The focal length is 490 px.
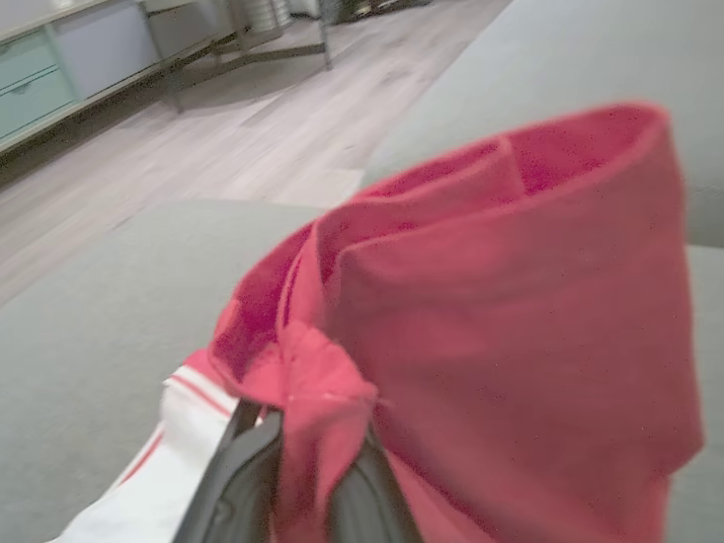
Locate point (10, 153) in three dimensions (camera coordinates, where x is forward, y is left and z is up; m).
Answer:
(2.201, 1.697, 0.584)

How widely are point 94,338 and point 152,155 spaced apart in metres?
1.664

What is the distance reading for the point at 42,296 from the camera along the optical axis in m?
0.464

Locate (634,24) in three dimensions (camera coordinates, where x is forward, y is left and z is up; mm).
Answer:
(855, -423, 385)

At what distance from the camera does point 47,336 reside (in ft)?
1.312

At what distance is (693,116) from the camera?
580 millimetres

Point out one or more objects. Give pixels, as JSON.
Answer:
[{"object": "red cloth", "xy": [511, 305]}]

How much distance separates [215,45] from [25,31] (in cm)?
116.0

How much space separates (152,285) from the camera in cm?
43.5

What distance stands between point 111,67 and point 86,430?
2.408m

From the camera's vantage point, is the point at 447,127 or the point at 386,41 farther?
the point at 386,41

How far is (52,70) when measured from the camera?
6.579 feet

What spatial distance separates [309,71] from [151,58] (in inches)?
31.73

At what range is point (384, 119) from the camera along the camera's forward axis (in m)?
1.737

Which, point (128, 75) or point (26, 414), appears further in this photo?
point (128, 75)

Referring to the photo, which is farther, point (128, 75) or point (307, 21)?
point (307, 21)

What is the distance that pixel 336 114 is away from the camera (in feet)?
6.079

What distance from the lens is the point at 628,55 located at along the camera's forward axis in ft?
2.435
